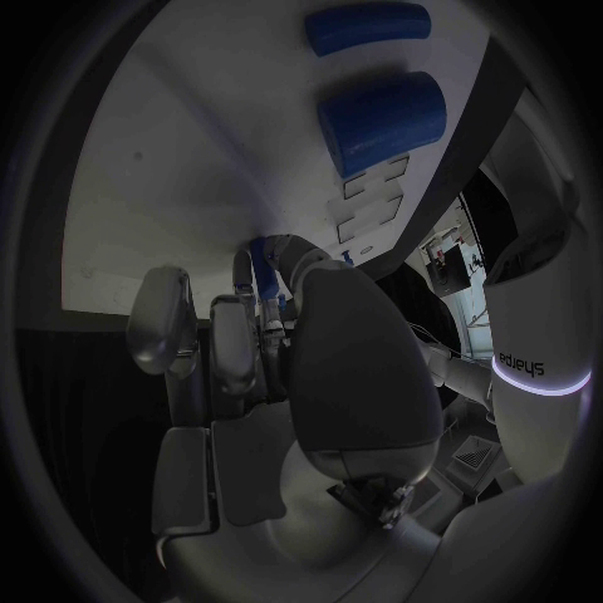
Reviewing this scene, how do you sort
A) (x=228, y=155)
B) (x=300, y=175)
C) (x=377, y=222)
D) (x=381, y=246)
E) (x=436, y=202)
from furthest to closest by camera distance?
(x=381, y=246) > (x=436, y=202) > (x=377, y=222) > (x=300, y=175) > (x=228, y=155)

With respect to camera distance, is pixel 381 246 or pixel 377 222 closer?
pixel 377 222

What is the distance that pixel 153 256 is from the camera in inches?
3.48

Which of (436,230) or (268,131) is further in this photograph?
(436,230)

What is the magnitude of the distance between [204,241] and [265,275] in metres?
0.049

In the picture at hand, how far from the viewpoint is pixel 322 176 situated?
10.9 cm

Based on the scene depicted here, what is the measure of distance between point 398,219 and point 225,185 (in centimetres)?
23.7

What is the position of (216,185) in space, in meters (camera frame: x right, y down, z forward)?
(-0.041, -0.047, 0.072)

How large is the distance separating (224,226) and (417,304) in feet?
5.155

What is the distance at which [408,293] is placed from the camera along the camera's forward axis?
4.128 ft

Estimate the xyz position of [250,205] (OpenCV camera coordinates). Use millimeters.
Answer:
(-29, -47, 95)

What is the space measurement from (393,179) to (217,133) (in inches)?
4.98

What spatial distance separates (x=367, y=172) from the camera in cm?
10.1

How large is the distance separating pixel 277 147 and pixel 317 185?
0.046 m

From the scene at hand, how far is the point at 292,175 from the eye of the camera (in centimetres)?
10.0

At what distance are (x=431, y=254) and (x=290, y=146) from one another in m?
1.963

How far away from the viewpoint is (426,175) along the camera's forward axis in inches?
5.23

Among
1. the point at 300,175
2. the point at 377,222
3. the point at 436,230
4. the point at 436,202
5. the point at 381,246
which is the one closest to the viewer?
the point at 300,175

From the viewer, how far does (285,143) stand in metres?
0.078

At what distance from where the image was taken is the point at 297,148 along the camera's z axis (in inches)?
3.27

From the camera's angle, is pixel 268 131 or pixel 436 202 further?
pixel 436 202

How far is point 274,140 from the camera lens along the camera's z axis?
0.074 metres

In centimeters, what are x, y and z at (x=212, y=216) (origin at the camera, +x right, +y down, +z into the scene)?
(-5.0, -4.0, 8.9)
